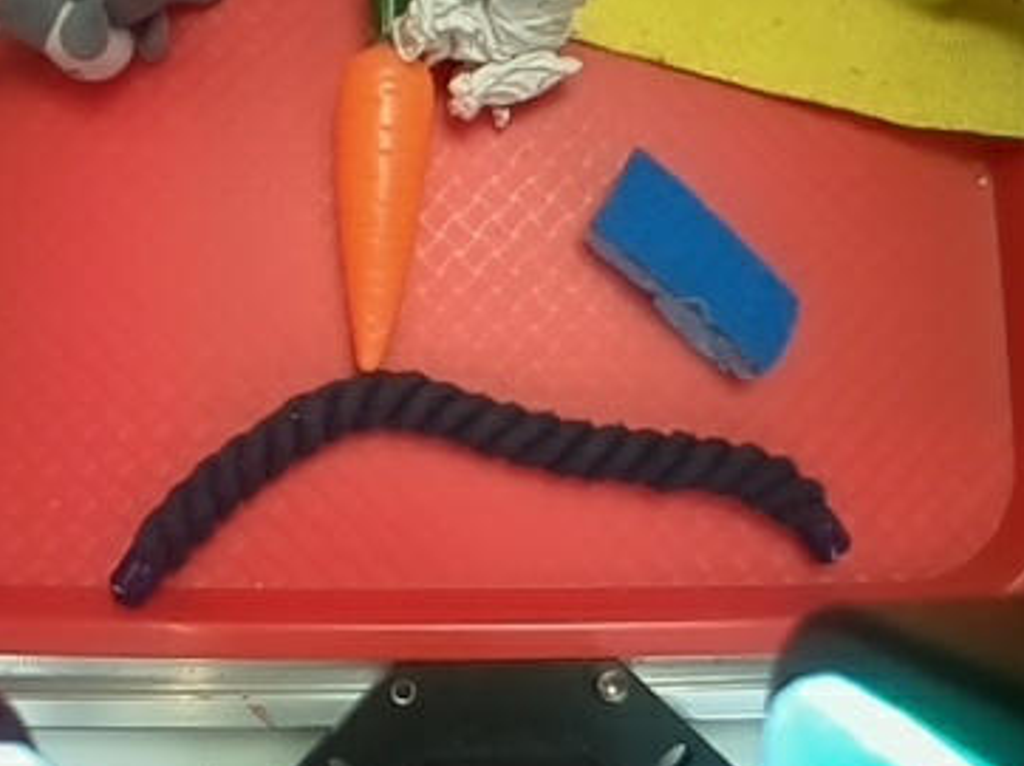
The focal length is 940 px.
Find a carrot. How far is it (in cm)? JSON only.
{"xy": [380, 202], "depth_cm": 26.9}
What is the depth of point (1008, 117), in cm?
28.7
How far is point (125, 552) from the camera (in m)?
0.274
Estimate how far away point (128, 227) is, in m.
0.290
